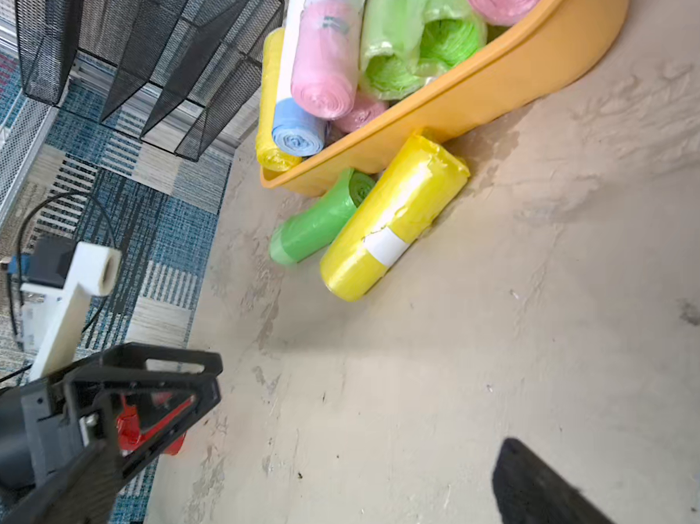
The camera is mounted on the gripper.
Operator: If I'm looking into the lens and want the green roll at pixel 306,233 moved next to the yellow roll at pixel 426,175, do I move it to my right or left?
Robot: left
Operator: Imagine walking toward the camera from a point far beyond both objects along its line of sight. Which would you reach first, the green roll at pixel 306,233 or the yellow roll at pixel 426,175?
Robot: the green roll
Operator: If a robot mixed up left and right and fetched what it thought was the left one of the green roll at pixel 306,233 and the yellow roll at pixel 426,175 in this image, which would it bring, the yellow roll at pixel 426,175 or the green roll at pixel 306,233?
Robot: the yellow roll
